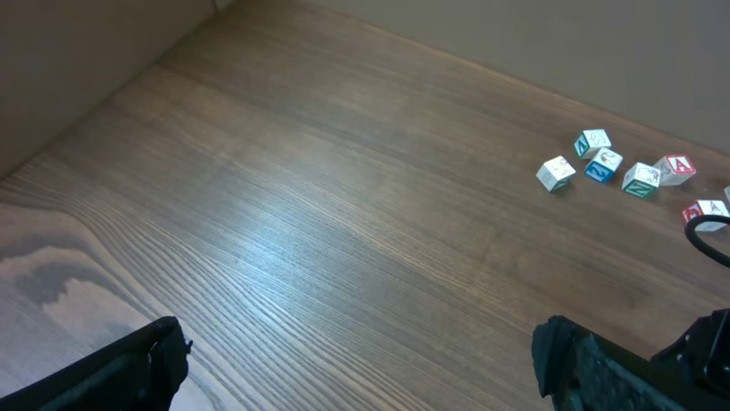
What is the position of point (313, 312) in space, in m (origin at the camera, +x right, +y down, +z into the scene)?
(-0.061, 0.122, 0.426)

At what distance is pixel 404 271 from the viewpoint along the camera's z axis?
45.0cm

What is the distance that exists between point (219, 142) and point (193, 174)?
63 millimetres

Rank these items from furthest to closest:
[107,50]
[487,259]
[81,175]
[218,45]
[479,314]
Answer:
[218,45], [107,50], [81,175], [487,259], [479,314]

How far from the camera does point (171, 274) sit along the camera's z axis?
45.1cm

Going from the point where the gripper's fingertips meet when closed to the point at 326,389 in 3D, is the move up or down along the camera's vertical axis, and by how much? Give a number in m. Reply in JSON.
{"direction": "down", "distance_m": 0.159}

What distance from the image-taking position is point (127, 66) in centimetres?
61.0

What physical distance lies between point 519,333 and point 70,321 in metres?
0.515

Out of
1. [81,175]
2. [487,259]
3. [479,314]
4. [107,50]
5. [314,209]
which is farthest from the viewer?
[107,50]

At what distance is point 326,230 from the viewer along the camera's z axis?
1.568 feet

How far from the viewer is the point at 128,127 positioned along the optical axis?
1.867ft

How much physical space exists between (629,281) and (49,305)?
0.693 metres

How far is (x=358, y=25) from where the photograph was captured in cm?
68.9

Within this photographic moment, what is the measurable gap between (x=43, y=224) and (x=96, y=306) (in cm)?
15.5

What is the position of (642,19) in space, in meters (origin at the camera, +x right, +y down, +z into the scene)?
(0.352, -0.237, 0.465)

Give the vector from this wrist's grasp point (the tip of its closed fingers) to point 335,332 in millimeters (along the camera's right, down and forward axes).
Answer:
(-33, 108, 319)

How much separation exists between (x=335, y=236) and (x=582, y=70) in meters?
0.446

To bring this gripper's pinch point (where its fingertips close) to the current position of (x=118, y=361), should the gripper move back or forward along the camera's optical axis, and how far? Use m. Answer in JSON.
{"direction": "back", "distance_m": 0.024}

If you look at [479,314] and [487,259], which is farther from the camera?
[487,259]

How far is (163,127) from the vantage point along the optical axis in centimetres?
56.8

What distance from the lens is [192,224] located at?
1.587 ft

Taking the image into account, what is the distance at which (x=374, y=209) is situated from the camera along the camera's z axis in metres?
0.492

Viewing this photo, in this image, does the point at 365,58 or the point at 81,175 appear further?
the point at 365,58

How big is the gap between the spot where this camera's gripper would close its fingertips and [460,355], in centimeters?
34.8

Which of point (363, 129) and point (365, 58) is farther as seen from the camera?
point (365, 58)

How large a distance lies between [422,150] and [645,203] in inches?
12.13

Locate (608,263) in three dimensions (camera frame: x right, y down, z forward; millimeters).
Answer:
(299, 70, 453)
